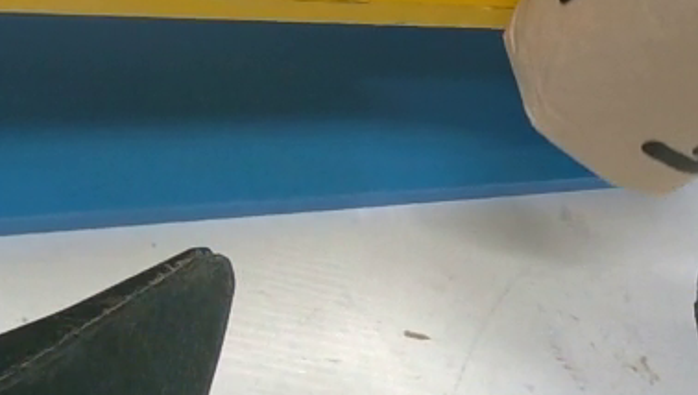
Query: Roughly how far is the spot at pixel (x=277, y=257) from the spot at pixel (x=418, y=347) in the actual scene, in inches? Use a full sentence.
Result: The segment joining the spot at pixel (x=277, y=257) and the spot at pixel (x=418, y=347) has a length of 3.2 inches.
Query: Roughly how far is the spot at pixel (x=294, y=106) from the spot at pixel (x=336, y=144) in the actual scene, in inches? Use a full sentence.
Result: The segment joining the spot at pixel (x=294, y=106) and the spot at pixel (x=336, y=144) has a length of 1.3 inches.
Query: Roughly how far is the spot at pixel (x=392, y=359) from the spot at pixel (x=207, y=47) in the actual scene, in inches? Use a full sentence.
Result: The segment joining the spot at pixel (x=392, y=359) and the spot at pixel (x=207, y=47) has a length of 7.8 inches.
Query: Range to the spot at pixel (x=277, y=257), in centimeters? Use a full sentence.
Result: Looking through the camera, the spot at pixel (x=277, y=257) is about 39.6 centimeters away.
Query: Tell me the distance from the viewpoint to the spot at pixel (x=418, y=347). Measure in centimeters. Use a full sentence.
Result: The spot at pixel (x=418, y=347) appears at a camera distance of 38.2 centimeters.
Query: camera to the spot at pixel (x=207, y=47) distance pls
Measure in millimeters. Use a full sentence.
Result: The depth of the spot at pixel (x=207, y=47) is 451 millimeters.
